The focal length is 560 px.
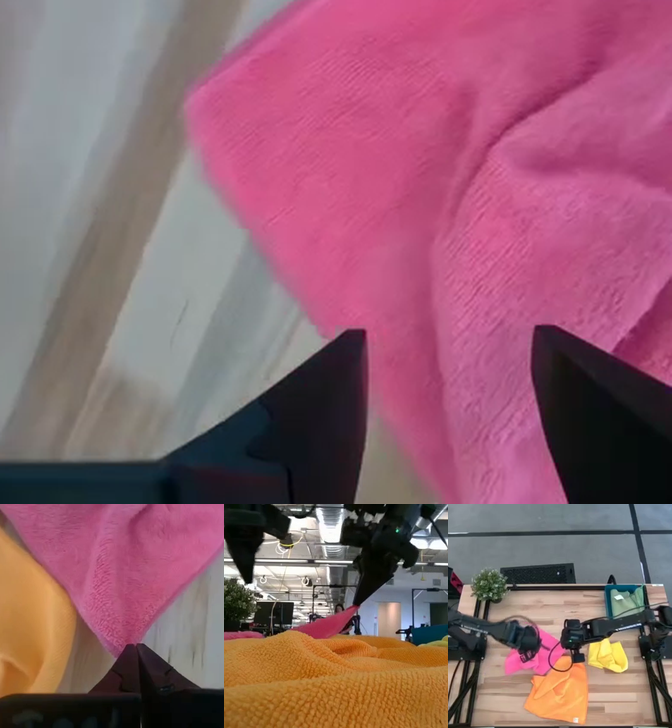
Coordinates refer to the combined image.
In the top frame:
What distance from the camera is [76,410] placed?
11.84 inches

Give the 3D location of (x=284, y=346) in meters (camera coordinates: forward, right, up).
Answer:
(0.260, -0.023, -0.043)

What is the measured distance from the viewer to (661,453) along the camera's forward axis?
59 millimetres

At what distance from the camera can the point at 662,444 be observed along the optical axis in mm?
59

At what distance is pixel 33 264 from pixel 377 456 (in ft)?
0.638

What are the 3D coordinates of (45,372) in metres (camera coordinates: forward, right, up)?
(0.302, -0.148, -0.062)

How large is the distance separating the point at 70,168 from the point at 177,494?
0.273 metres

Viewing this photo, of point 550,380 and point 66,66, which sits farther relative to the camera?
point 66,66

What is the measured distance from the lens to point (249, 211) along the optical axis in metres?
0.253

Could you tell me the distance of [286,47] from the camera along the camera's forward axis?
0.767 feet

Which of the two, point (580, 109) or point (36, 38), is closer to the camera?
point (580, 109)

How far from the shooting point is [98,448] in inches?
11.84

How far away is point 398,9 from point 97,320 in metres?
0.204

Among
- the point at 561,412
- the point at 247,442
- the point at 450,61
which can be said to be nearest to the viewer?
the point at 247,442

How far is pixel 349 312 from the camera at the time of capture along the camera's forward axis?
241mm

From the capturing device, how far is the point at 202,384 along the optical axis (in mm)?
276

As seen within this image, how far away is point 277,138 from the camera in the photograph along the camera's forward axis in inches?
9.49

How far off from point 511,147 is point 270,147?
0.331 feet

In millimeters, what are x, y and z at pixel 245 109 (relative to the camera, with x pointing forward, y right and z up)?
(244, -38, 61)

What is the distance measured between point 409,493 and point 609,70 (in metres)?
0.199

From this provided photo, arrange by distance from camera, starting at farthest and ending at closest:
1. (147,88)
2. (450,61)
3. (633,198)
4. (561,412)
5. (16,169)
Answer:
(16,169), (147,88), (450,61), (633,198), (561,412)

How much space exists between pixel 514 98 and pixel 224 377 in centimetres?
18.1
